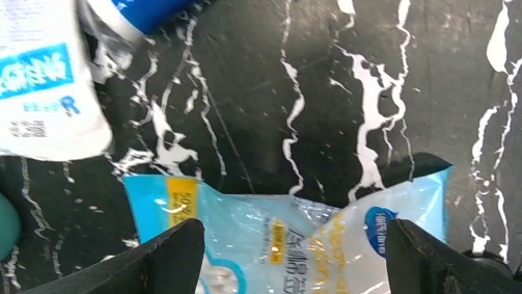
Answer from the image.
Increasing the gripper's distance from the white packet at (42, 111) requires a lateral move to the right.
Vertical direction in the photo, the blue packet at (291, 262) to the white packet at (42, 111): up.
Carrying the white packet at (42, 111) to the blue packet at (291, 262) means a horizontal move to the right in the frame.
